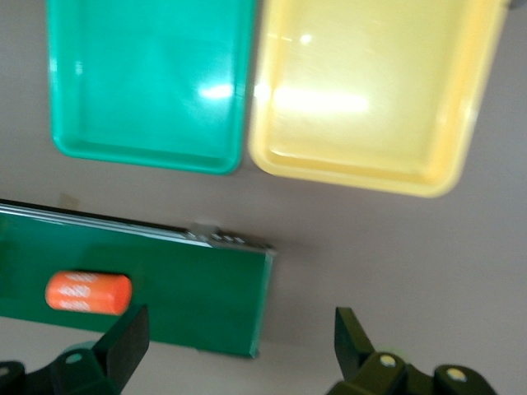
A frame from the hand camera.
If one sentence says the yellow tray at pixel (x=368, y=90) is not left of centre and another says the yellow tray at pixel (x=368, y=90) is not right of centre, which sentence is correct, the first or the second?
The first
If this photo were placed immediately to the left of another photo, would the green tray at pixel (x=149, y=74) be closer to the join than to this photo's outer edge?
No
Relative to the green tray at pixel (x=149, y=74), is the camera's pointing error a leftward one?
No
